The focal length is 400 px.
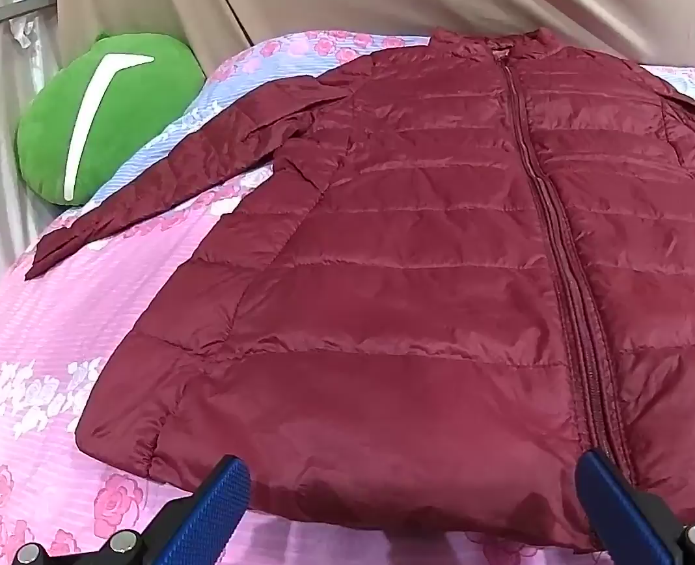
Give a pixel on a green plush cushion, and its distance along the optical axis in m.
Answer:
[106, 109], 0.505 m

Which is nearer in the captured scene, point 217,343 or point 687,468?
point 687,468

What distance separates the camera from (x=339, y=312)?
0.184m

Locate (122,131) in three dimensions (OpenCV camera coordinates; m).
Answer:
(-0.352, -0.243, 0.525)

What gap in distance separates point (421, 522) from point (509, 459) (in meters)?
0.034

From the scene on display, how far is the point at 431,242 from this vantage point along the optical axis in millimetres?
216

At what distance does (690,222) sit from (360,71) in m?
0.415

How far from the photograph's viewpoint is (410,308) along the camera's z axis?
0.176 metres

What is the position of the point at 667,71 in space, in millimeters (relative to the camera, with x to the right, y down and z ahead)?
(460, -359, 411)

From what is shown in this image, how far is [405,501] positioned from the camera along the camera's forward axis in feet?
0.353

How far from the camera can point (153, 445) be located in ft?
0.519

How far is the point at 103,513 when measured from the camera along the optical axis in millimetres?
152

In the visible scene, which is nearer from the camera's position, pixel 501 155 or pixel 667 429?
pixel 667 429

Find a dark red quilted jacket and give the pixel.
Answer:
(444, 278)

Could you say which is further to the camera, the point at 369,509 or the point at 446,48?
the point at 446,48

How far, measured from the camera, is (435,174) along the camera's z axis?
27.9 centimetres

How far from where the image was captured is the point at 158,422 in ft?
0.550

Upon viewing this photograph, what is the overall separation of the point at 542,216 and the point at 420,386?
0.472ft

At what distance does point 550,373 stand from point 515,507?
5.7 centimetres
